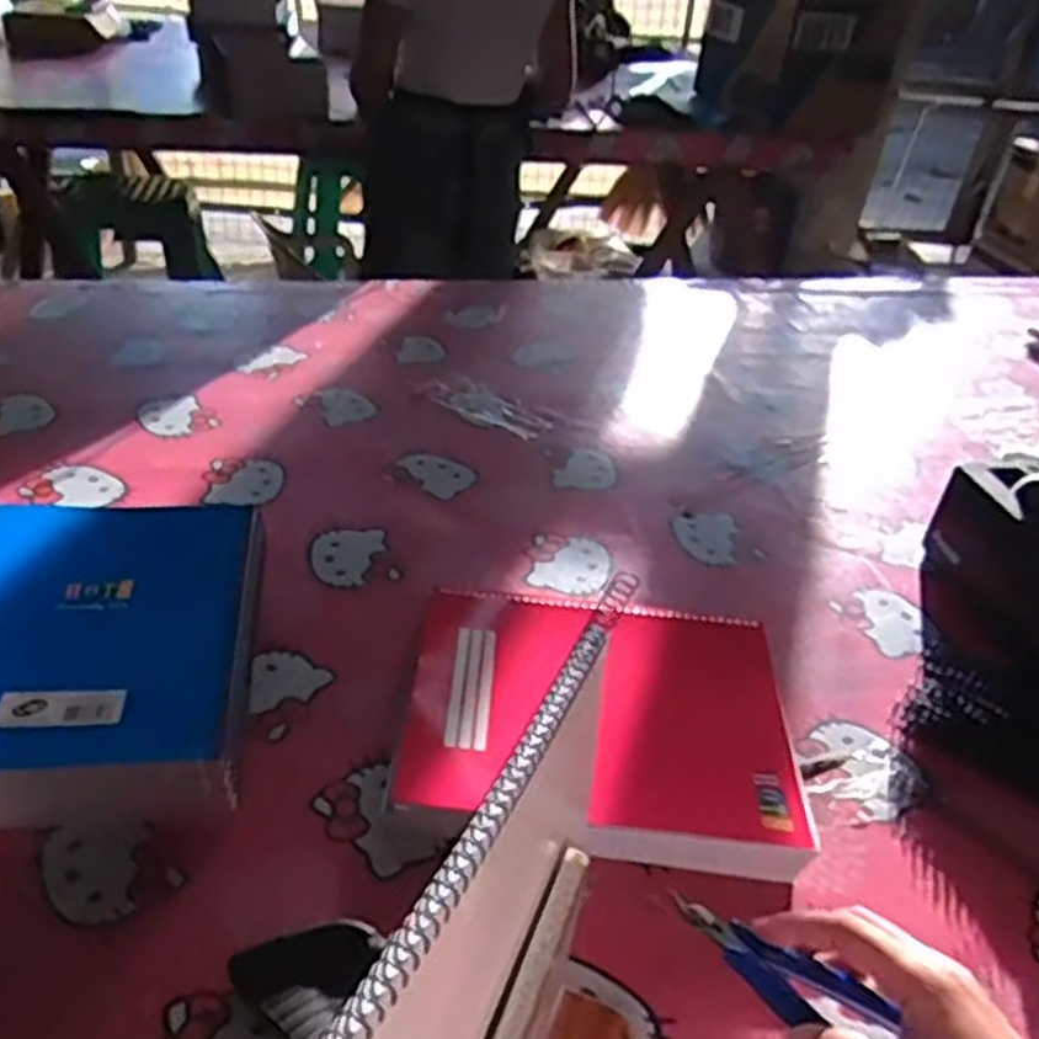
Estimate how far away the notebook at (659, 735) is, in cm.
63.9
